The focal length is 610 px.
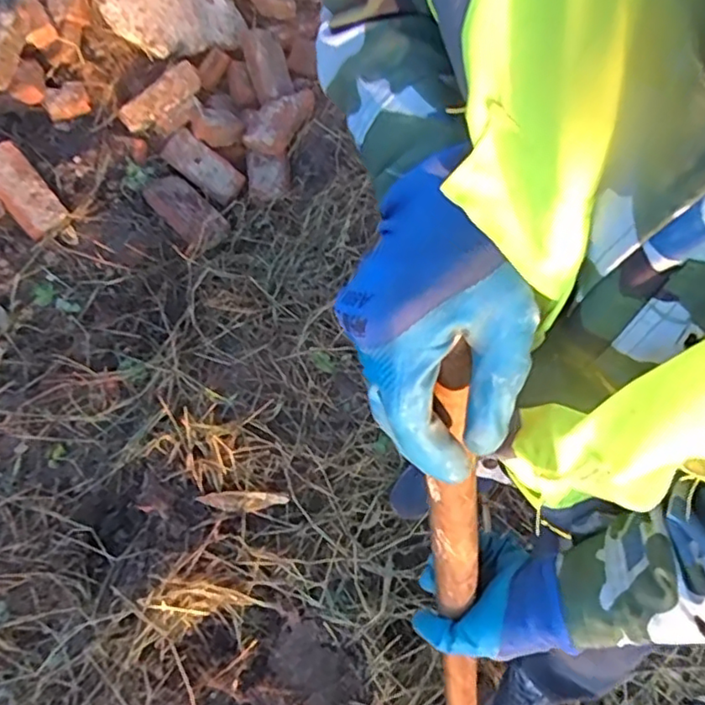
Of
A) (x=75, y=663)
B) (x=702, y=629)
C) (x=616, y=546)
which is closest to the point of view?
(x=702, y=629)

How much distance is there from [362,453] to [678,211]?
3.738 ft

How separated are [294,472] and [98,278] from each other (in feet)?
2.441

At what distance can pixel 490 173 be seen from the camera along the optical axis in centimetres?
27.4

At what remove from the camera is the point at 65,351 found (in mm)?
1491

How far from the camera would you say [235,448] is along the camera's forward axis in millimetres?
1294

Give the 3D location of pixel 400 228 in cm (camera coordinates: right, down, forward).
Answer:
(2.4, -6.1, 30.2)

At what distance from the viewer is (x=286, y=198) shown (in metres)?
1.715

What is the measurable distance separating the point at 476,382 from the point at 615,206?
94 millimetres

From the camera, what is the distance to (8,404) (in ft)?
4.659

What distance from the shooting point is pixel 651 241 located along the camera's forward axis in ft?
0.693

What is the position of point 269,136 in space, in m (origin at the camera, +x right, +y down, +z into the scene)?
(-0.239, -0.626, 1.770)

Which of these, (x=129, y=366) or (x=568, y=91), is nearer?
(x=568, y=91)

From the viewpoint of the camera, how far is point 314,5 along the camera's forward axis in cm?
193.0

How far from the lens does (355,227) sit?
1.597 meters

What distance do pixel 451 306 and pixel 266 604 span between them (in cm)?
109.0

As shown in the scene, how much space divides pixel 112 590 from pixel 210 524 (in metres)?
0.232

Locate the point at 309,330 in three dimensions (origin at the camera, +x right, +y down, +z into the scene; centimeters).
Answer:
(-10.2, -5.3, 144.3)

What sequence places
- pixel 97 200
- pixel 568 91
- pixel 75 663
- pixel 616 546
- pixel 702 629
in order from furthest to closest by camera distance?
pixel 97 200 > pixel 75 663 > pixel 616 546 > pixel 702 629 > pixel 568 91

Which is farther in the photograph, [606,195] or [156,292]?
[156,292]

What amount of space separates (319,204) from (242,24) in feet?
2.400

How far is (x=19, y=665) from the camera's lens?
3.970 ft

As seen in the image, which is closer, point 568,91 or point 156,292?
point 568,91
